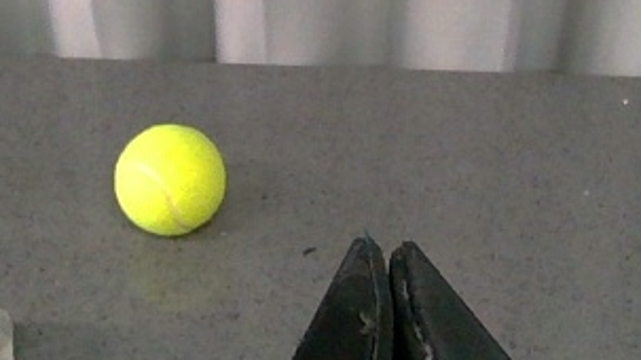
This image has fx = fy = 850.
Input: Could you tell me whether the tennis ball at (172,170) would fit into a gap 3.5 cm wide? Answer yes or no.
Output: no
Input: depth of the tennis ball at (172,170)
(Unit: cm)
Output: 50.7 cm
